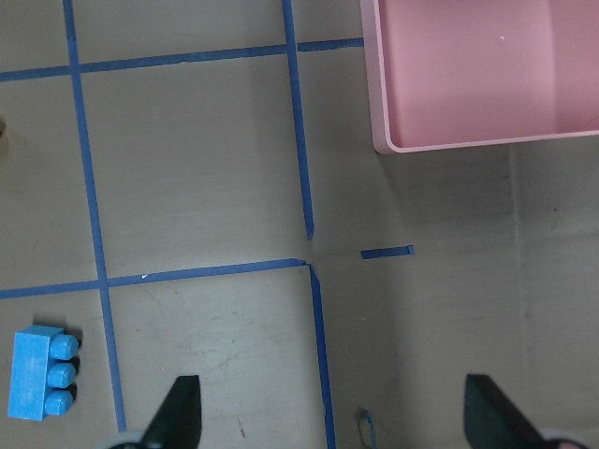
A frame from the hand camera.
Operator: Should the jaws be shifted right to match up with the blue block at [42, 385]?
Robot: No.
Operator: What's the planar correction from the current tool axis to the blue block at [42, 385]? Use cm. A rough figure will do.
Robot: Left: 30 centimeters, down: 15 centimeters.
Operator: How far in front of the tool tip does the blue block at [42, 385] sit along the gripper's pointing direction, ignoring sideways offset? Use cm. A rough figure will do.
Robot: 29 centimeters.
